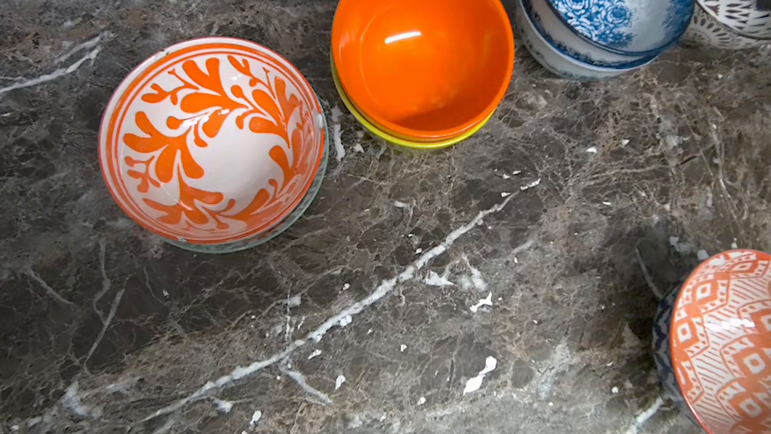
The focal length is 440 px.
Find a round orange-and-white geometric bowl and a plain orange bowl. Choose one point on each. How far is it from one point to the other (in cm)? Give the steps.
Round orange-and-white geometric bowl: at (757, 356), depth ≈ 29.6 cm
Plain orange bowl: at (420, 41), depth ≈ 29.6 cm
Gap in the image plane ≈ 30.5 cm
Depth gap = 29.6 − 29.6 = 0.0 cm
Total distance = √(gap in the image plane² + depth gap²) = √(30.5² + 0.0²) = 30.5 cm
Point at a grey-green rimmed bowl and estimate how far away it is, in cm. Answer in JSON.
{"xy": [304, 206], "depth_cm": 23.8}
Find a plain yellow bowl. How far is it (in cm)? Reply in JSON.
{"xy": [410, 143], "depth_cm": 26.2}
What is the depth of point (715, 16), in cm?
35.3
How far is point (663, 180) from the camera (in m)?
0.336
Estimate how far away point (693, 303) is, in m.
0.293
